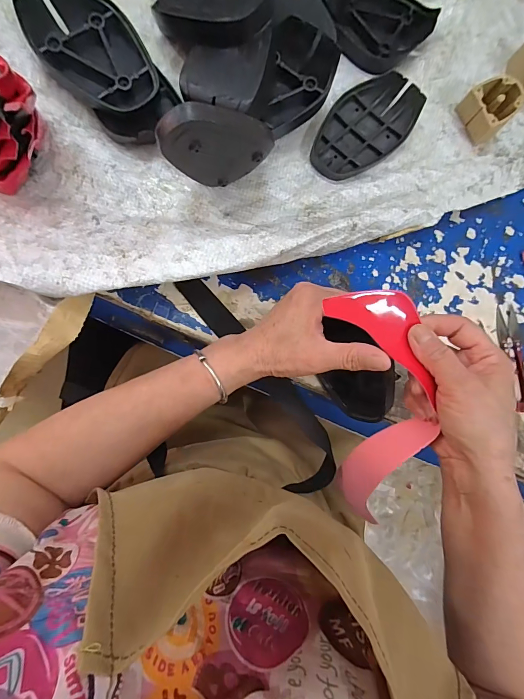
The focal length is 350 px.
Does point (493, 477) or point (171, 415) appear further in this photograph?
point (171, 415)

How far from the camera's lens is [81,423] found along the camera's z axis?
0.280 m

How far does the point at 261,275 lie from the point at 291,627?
28.3 centimetres

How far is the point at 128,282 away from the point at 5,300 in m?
0.140

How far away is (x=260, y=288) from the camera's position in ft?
1.165

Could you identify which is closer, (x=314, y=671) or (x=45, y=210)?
(x=314, y=671)

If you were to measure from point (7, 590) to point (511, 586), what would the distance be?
32.1 cm

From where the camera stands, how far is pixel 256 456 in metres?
0.406

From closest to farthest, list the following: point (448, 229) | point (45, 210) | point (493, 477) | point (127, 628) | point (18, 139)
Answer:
point (127, 628) → point (493, 477) → point (18, 139) → point (45, 210) → point (448, 229)

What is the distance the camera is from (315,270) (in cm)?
36.4

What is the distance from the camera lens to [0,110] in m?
0.249

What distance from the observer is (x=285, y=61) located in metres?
0.343

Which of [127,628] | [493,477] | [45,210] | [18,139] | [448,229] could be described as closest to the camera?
[127,628]

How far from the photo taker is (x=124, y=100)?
1.074 ft

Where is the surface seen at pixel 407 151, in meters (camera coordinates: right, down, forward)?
(0.159, -0.216, 0.382)

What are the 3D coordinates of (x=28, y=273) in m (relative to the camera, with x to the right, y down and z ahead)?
(-0.187, -0.061, 0.280)

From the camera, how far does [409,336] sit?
26.9cm

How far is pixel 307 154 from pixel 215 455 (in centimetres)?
34.3

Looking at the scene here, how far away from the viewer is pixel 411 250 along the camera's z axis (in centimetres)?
38.1

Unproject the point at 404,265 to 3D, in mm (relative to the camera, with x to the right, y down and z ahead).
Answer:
(155, -91, 379)

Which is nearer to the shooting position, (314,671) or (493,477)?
(314,671)

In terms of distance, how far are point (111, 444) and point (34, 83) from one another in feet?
1.115

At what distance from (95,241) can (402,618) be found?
0.368 metres
